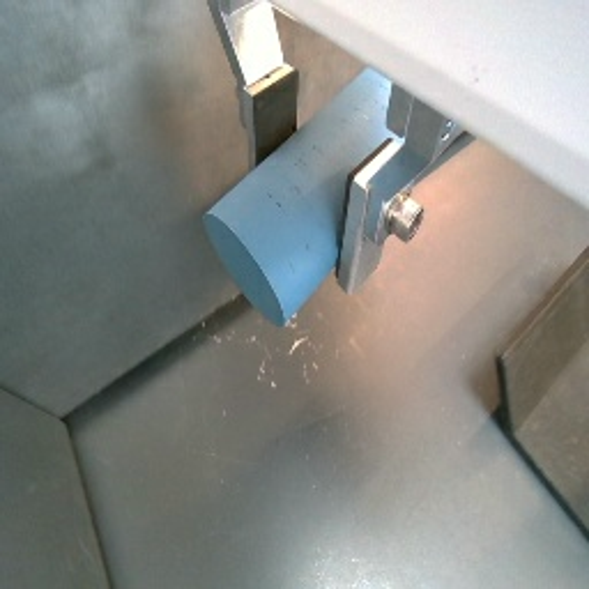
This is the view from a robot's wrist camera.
The real-world distance between the spot at pixel (67,341) and the spot at pixel (279,486) is approximately 12.8 centimeters.
The distance from the camera to the spot at pixel (182,353) is 22.4 centimeters.
The straight-line distance between the spot at pixel (380,364) and the spot at pixel (509,268) is 12.1 centimeters.
The depth of the spot at pixel (279,486) is 19.3 centimeters.
A straight line from the spot at pixel (182,353) to the spot at pixel (196,125) would be 10.5 centimeters long.
Of the spot at pixel (67,341) and the spot at pixel (509,268), the camera is farther from the spot at pixel (509,268).
Relative to the camera, the spot at pixel (468,228) sits at a depth of 27.8 centimeters.
